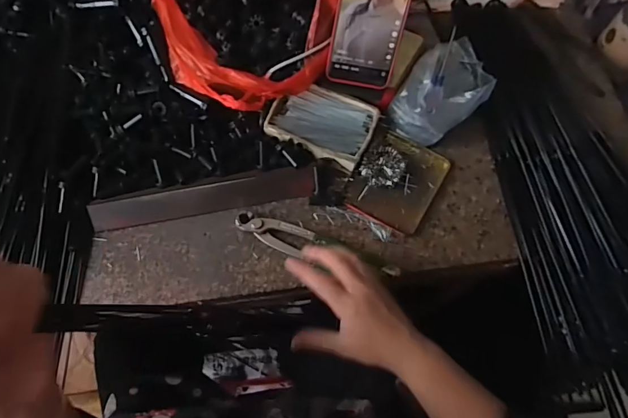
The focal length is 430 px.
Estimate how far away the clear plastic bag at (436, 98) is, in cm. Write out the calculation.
Edge pixels: (393, 128), (478, 59)
Actual size ≈ 13.8 cm
Size in the image = sqrt((478 - 393)^2 + (128 - 59)^2) = 109 px
Distance = focal length * actual size / size in the image = 430 * 13.8 / 109 = 54.4 cm
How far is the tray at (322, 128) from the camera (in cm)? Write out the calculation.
Edge pixels: (274, 100), (369, 142)
Actual size ≈ 13.2 cm
Size in the image = sqrt((369 - 274)^2 + (142 - 100)^2) = 104 px
Distance = focal length * actual size / size in the image = 430 * 13.2 / 104 = 54.6 cm
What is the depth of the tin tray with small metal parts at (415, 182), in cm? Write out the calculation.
Edge pixels: (415, 144), (377, 220)
Actual size ≈ 10.7 cm
Size in the image = sqrt((415 - 377)^2 + (220 - 144)^2) = 85 px
Distance = focal length * actual size / size in the image = 430 * 10.7 / 85 = 54.1 cm
